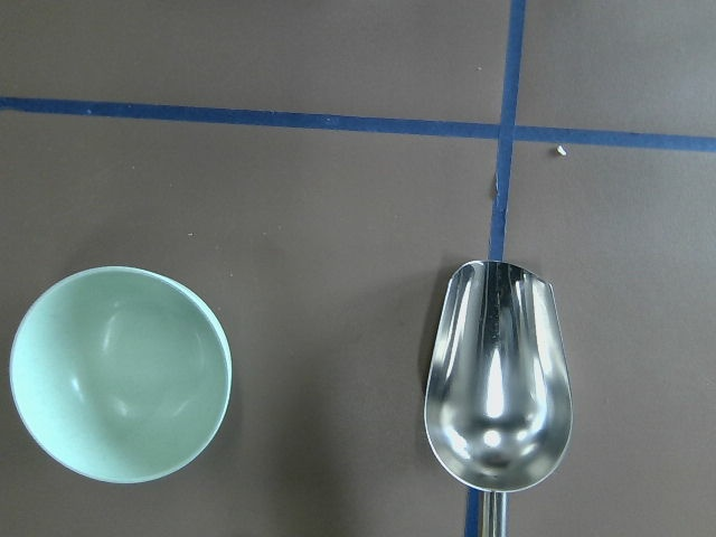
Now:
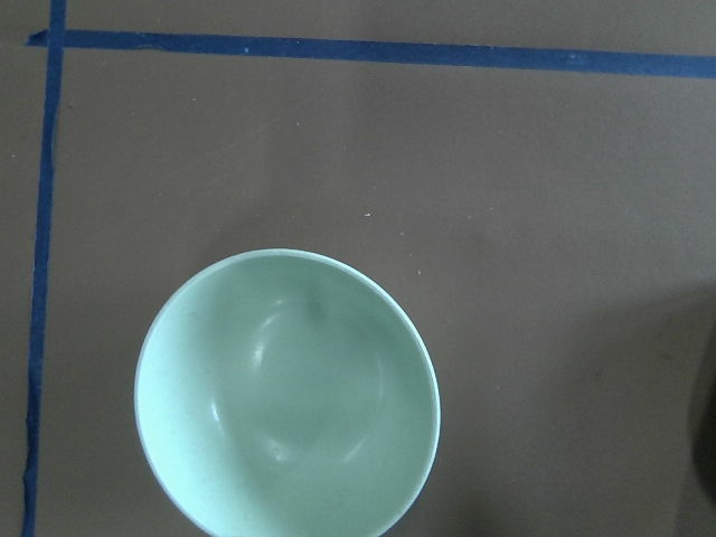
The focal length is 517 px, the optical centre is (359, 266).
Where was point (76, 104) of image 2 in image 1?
out of view
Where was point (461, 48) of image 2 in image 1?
[251, 112]
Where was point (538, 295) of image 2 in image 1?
[315, 287]
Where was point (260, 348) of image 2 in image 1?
[108, 337]
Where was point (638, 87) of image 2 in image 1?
[373, 141]
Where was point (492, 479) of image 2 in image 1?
[292, 419]
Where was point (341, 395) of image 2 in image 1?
[178, 368]
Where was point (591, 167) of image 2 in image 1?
[345, 196]
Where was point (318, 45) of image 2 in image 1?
[145, 108]
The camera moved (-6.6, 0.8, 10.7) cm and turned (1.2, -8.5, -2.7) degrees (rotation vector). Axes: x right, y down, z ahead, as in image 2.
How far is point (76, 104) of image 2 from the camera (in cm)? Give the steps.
In image 1: out of view, so can't triangulate
Depth ≈ 28.6 cm
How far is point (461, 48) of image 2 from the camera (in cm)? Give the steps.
In image 1: (251, 112)
Lens distortion: small
Without the rotation = (251, 112) rotated by (-1.2, 8.5, 2.7) degrees = (336, 123)
Disparity in x = 336 - 461 = -125 px
Pixels from centre = 336 - 359 = -23 px
Depth = (focal length * move right - pixels from centre * move ahead) / disparity = (517 * (-6.6) - (-23) * 10.7) / (-125) = (-3412.2 - (-246.1)) / (-125) = -3166.1 / (-125) = 25.3 cm
